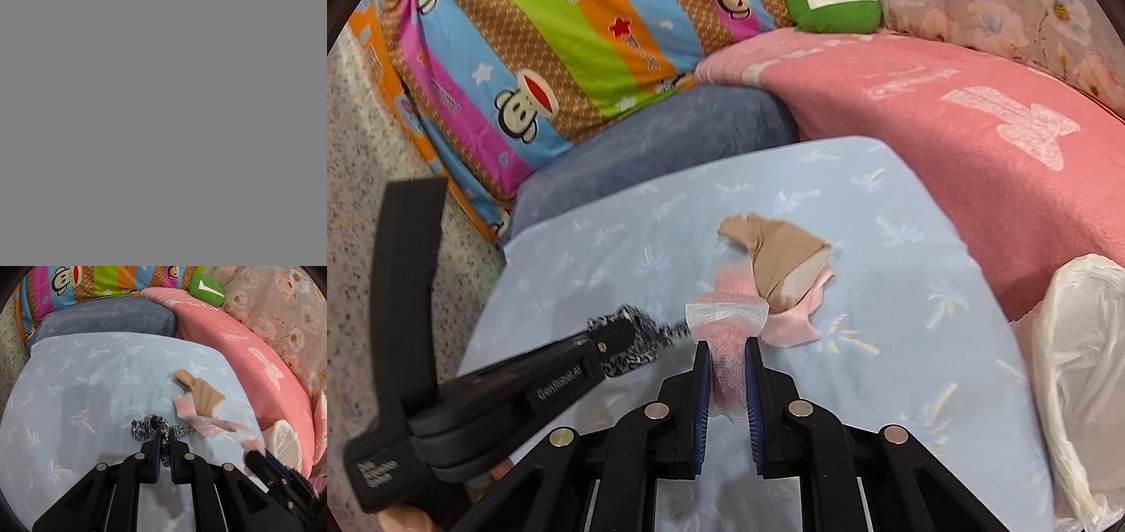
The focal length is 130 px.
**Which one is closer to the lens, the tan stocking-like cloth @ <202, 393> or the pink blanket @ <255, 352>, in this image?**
the tan stocking-like cloth

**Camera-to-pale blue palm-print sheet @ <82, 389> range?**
roughly 7.6 inches

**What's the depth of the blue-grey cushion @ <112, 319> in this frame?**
roughly 15.9 inches

